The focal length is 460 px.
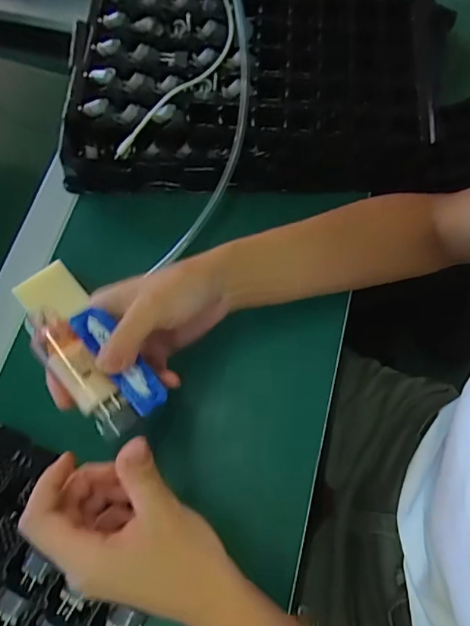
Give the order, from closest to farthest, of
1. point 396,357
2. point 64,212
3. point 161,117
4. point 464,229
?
point 464,229, point 161,117, point 64,212, point 396,357

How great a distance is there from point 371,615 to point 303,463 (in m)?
0.15

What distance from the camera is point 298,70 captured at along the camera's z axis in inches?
19.38

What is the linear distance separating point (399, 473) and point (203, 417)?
0.20 metres

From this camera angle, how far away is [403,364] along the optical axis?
114.4cm

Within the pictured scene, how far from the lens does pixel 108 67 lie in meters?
0.47

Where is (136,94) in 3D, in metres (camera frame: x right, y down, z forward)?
(-0.094, -0.210, 0.464)

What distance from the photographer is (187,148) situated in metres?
0.48

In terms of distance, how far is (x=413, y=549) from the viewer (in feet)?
1.14

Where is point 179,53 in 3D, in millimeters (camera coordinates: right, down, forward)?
(-55, -263, 488)

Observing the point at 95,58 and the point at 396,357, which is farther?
the point at 396,357

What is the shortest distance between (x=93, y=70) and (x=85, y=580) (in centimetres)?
44.1

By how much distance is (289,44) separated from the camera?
498mm

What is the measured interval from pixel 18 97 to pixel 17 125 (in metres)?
0.05

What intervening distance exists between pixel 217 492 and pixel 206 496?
0.01m

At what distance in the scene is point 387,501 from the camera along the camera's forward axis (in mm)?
425

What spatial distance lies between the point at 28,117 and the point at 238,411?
0.53 metres

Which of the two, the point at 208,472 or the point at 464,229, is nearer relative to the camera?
the point at 464,229

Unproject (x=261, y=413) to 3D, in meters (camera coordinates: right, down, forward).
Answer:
(0.028, 0.106, 0.467)

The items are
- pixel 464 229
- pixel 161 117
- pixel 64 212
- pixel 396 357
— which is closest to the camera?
pixel 464 229

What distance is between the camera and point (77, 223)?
524 mm

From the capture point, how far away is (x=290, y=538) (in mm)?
456

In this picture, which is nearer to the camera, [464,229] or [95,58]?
[464,229]
